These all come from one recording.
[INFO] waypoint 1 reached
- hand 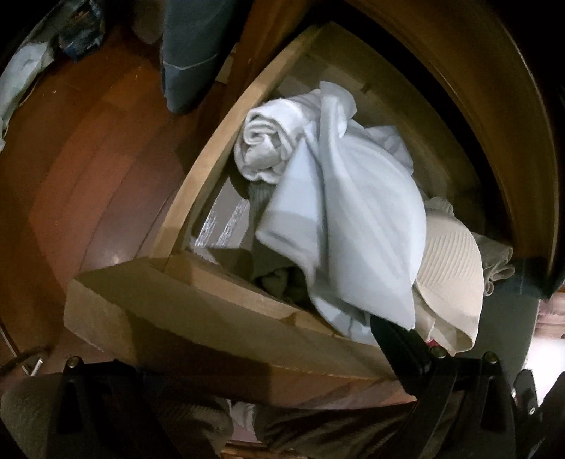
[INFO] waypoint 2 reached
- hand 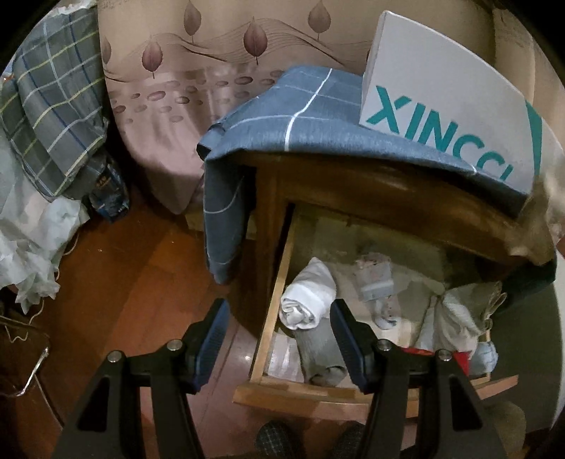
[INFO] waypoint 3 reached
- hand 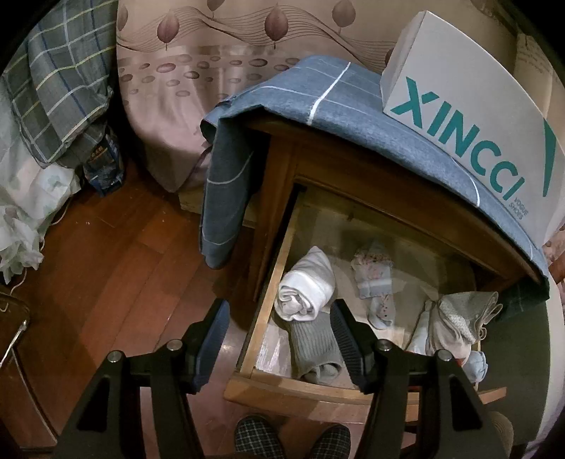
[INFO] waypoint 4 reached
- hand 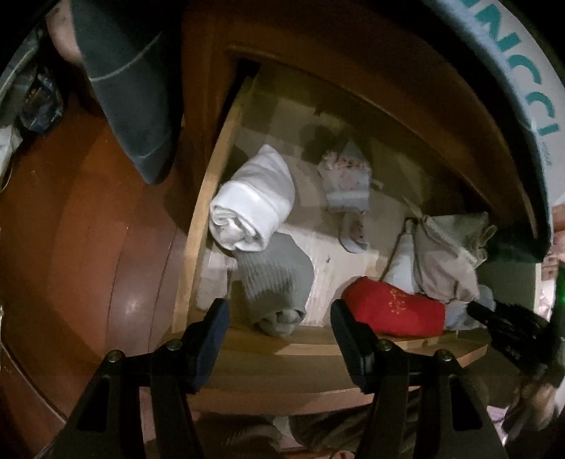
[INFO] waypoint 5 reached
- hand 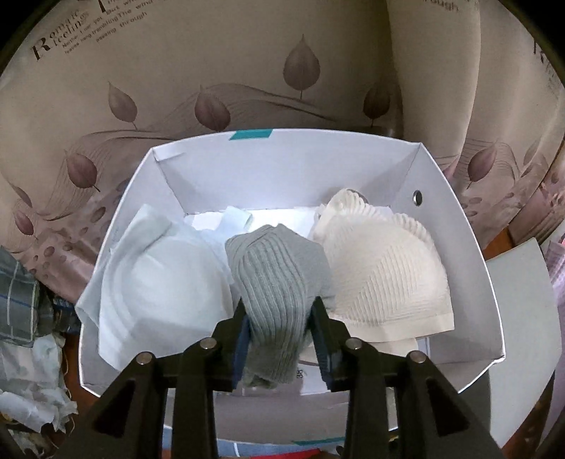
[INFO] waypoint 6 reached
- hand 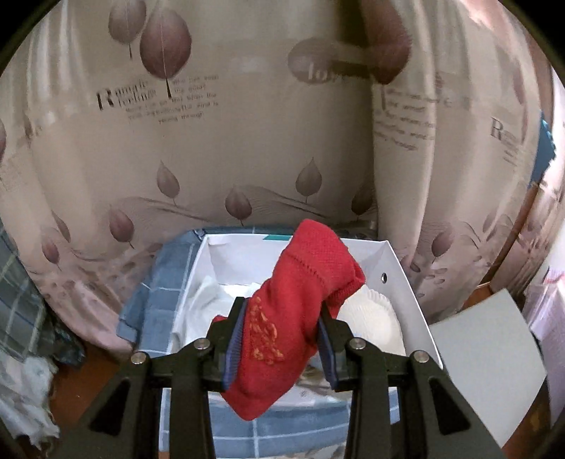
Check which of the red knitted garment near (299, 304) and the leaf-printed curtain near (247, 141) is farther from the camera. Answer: The leaf-printed curtain.
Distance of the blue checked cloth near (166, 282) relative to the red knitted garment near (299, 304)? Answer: About 0.355 meters.
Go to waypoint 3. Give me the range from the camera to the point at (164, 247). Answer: About 0.587 meters.
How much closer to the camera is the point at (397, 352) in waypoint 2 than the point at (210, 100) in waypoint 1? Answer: 0.357 meters.
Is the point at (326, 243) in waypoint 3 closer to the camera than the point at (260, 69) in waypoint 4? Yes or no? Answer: No.
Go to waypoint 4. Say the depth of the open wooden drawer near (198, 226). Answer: About 0.146 meters.
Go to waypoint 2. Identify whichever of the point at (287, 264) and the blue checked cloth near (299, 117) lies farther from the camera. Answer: The point at (287, 264).
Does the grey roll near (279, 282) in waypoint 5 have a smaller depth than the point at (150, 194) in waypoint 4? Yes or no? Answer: Yes.
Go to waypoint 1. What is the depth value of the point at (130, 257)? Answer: About 0.369 meters.
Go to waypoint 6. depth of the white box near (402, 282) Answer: About 0.275 meters.
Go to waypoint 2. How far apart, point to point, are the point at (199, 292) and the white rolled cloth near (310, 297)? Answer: About 0.440 meters.
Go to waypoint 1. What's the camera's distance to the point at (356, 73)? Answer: About 0.197 meters.
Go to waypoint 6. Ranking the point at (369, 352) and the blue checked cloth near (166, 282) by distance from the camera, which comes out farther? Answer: The blue checked cloth near (166, 282).
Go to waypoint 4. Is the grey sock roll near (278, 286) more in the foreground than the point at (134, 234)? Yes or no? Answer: Yes.
